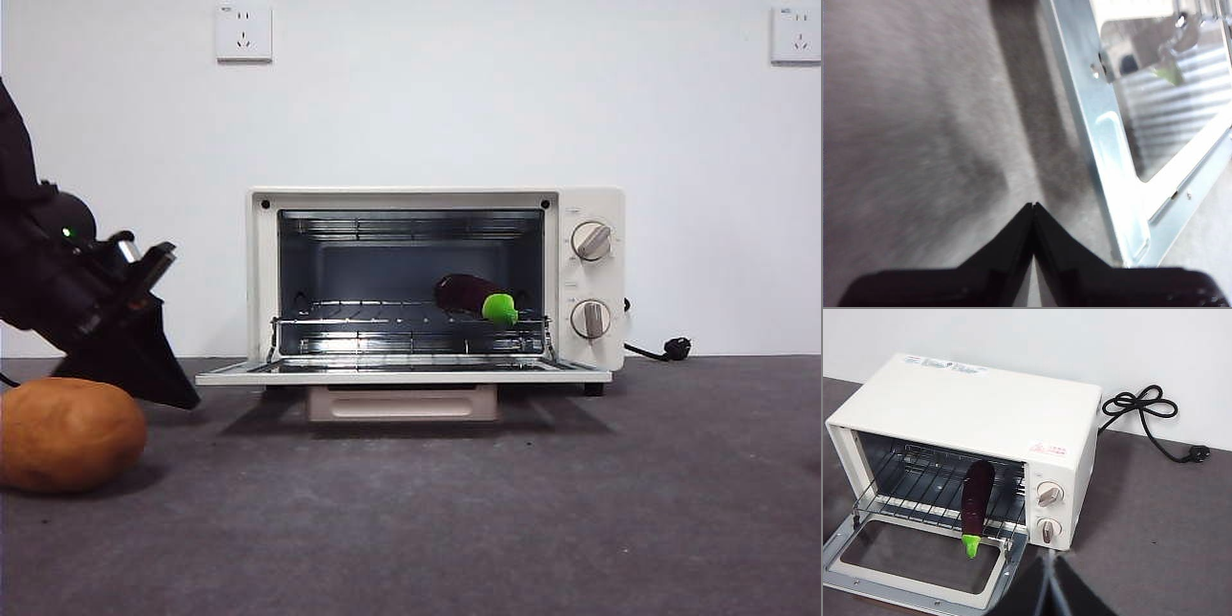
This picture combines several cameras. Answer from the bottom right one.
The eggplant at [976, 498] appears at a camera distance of 633 mm.
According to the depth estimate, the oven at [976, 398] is 669 mm from the camera.
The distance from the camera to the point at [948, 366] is 739 mm.
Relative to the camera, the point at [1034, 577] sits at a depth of 110 mm.
